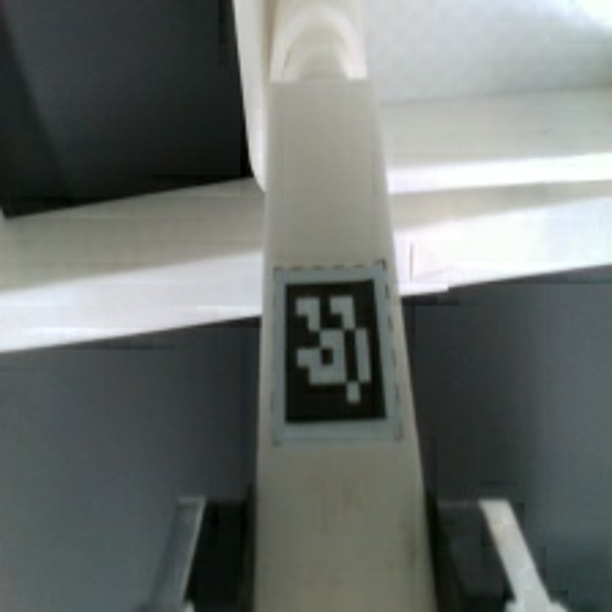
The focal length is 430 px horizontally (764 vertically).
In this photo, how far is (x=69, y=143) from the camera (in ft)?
0.62

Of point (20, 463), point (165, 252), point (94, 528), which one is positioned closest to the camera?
point (165, 252)

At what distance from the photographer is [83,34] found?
0.17 meters

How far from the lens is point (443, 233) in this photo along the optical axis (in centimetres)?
17.2

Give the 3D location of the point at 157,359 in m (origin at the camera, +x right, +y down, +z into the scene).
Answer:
(-0.087, 0.019, 0.246)

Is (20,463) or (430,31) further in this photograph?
(20,463)

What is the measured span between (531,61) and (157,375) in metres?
0.21

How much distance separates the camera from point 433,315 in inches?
9.09

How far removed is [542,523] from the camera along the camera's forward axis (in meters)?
0.32

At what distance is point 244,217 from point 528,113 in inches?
4.66

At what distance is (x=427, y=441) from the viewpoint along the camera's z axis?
276mm

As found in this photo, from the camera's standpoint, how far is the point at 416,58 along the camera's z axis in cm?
16.8

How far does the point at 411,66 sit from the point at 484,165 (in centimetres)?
3.5

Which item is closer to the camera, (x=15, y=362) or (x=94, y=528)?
(x=15, y=362)

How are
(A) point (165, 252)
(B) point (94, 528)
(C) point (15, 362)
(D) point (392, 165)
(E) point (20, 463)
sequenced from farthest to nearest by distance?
1. (B) point (94, 528)
2. (E) point (20, 463)
3. (C) point (15, 362)
4. (A) point (165, 252)
5. (D) point (392, 165)

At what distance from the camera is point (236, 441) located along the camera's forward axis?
277 millimetres

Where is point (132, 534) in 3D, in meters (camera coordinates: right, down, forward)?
(-0.133, 0.098, 0.324)

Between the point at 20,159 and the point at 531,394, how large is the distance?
277 millimetres

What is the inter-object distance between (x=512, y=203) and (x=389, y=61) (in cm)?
5.7

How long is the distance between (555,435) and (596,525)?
0.276ft

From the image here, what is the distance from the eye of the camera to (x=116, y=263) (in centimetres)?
18.4

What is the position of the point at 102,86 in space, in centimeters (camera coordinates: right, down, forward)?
(-8.6, -5.0, 17.8)
